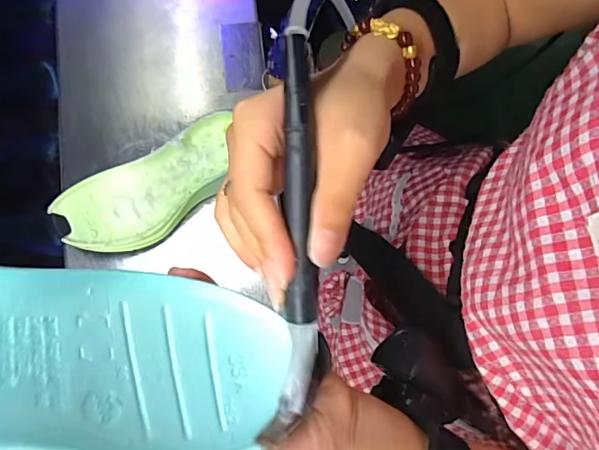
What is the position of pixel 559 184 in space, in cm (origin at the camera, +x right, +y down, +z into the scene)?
(13.0, -2.0, 23.3)

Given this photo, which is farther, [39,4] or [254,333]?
[39,4]

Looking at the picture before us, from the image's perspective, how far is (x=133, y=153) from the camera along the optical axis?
526 mm

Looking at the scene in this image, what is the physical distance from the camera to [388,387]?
0.933 ft

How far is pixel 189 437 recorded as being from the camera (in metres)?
0.187

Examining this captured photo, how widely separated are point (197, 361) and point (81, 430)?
0.057 metres

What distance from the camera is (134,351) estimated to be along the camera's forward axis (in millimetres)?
198

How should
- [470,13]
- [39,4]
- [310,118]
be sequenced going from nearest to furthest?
[310,118], [470,13], [39,4]

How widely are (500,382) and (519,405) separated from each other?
0.062 feet

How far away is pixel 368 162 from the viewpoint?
19.5 centimetres

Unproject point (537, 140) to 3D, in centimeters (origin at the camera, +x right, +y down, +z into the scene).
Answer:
(13.1, -4.7, 25.5)

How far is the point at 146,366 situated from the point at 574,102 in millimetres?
240

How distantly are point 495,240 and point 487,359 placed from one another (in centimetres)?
7.3

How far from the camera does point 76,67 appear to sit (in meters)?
0.553

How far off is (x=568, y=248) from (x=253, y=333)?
15.8cm

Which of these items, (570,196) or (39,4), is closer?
(570,196)

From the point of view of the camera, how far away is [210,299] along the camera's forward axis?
227 mm

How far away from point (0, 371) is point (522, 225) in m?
0.247

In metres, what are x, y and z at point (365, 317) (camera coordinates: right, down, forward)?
(0.053, 0.075, 0.378)

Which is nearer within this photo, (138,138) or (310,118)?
(310,118)

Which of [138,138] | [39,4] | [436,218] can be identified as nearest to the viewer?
[436,218]

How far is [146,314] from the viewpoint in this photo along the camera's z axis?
0.212 m

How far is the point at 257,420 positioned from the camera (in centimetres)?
20.4
